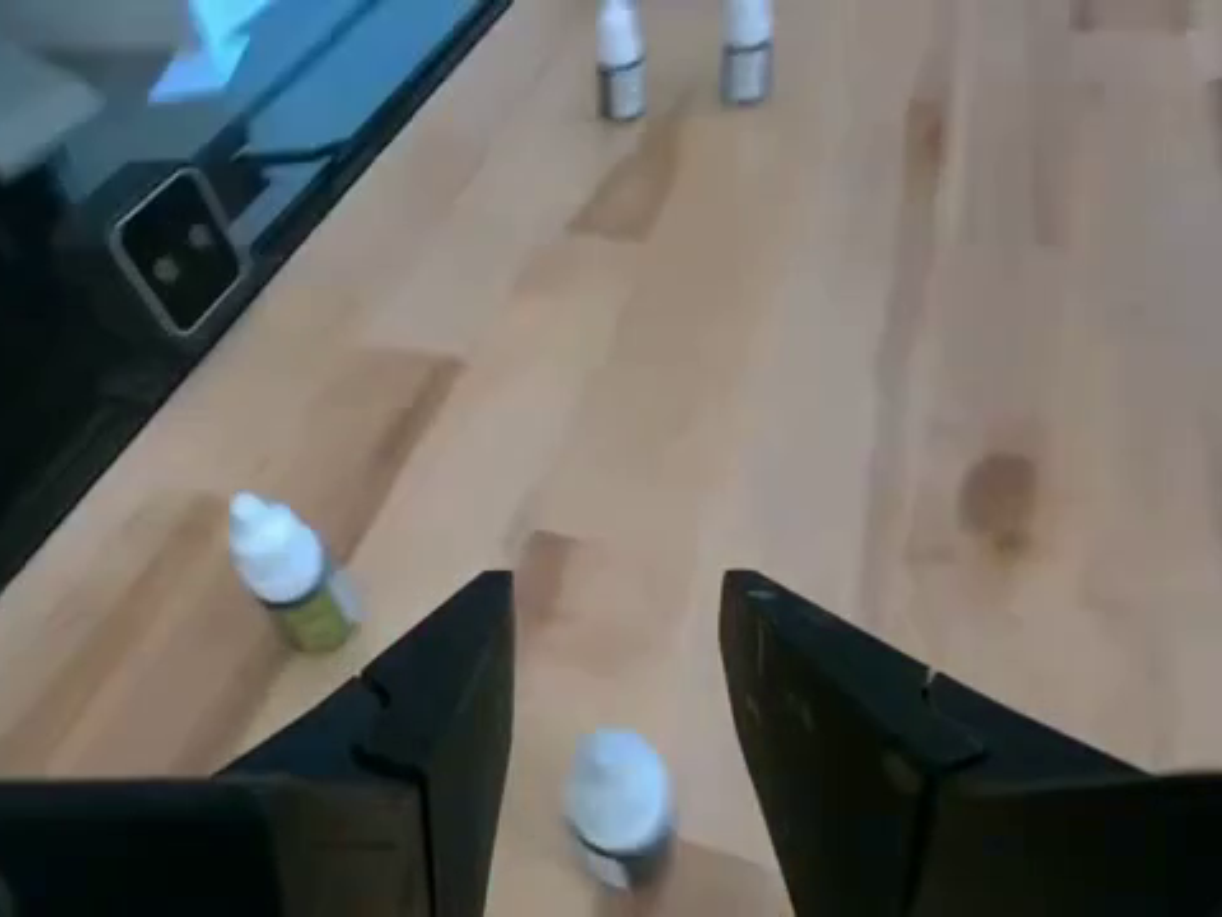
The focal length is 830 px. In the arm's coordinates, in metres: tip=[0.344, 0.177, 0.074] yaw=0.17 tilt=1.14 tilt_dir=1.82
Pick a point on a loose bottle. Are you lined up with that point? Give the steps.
Loose bottle: at (609, 803)
Where the gripper would land if lowered straight down: (660, 753)
Error right in the picture ≈ -0.009 m
Error up in the picture ≈ -0.010 m
Picture right, in the arm's axes = (cos(yaw), sin(yaw)) = (cos(0.17), sin(0.17)) = (0.986, 0.169)
Picture up, in the arm's axes = (-sin(yaw), cos(yaw)) = (-0.169, 0.986)
Move = error right * picture right + error up * picture up = -0.009 * (0.986, 0.169) + (-0.010) * (-0.169, 0.986) = (-0.007, -0.011) m
Target = tip + move = (0.344, 0.177) + (-0.007, -0.011) = (0.337, 0.166) m
Length of the move = sqrt((-0.007)^2 + (-0.011)^2) = 0.013 m
Lined up (within 0.02 m)? 0.013 < 0.02, so yes
